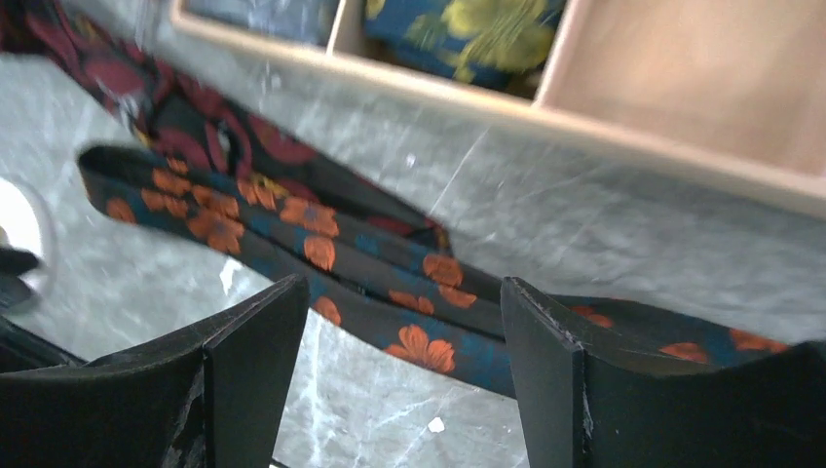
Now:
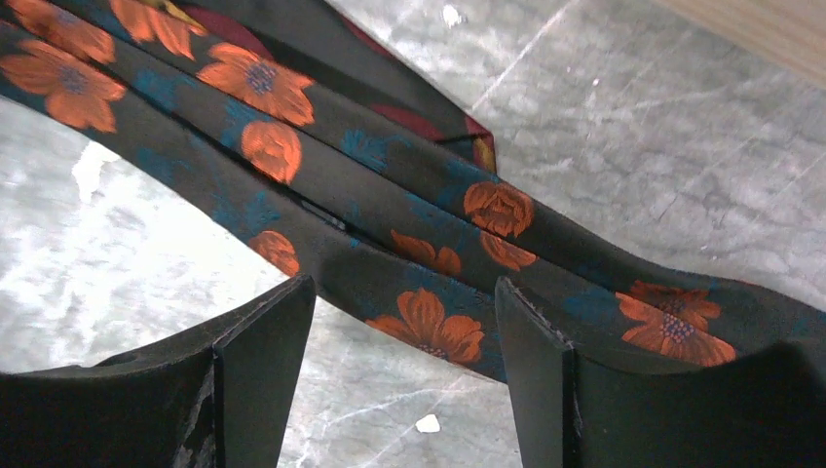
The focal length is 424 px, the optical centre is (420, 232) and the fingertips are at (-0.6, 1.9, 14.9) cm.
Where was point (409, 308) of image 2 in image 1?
[406, 338]
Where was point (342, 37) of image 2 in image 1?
[353, 182]
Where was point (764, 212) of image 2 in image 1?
[629, 250]
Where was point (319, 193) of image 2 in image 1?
[347, 273]
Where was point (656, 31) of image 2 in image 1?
[530, 149]
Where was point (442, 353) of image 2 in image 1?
[431, 366]
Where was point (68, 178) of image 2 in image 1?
[217, 281]
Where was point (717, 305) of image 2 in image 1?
[605, 317]
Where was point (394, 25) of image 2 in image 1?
[380, 171]
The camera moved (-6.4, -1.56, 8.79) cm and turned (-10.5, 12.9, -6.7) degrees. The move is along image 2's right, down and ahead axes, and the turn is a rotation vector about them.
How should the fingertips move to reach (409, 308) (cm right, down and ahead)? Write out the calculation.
Same point in image 1: (406, 338)
Lens distortion: small
Without the rotation = (406, 338) rotated by (10.5, -12.9, 6.7) degrees = (302, 252)
Disparity in x = 302 - 409 = -107 px
Pixels from centre = 302 - 420 = -118 px
Depth = (focal length * move right - pixels from centre * move ahead) / disparity = (424 * (-6.4) - (-118) * 8.79) / (-107) = (-2713.6 - (-1037.22)) / (-107) = -1676.38 / (-107) = 15.7 cm
Right of the camera = (x - centre x) * depth / focal length = (409 - 420) * 15.7 / 424 = -0.4 cm
Down from the camera = (y - centre y) * depth / focal length = (308 - 232) * 15.7 / 424 = 2.8 cm
From the fingertips = (right, down, depth) - fingertips = (-0.4, 2.8, 15.7) - (-0.6, 1.9, 14.9) = (0.2, 0.9, 0.8) cm
Between the fingers? maybe
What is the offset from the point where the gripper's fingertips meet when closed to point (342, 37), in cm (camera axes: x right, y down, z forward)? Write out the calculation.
Same point in image 1: (353, 182)
Lens distortion: small
Without the rotation = (353, 182) rotated by (10.5, -12.9, 6.7) degrees = (256, 80)
Disparity in x = 256 - 342 = -86 px
Pixels from centre = 256 - 420 = -164 px
Depth = (focal length * move right - pixels from centre * move ahead) / disparity = (424 * (-6.4) - (-164) * 8.79) / (-86) = (-2713.6 - (-1441.56)) / (-86) = -1272.04 / (-86) = 14.8 cm
Right of the camera = (x - centre x) * depth / focal length = (342 - 420) * 14.8 / 424 = -2.7 cm
Down from the camera = (y - centre y) * depth / focal length = (37 - 232) * 14.8 / 424 = -6.8 cm
From the fingertips = (right, down, depth) - fingertips = (-2.7, -6.8, 14.8) - (-0.6, 1.9, 14.9) = (-2.1, -8.7, -0.1) cm
Between the fingers? no
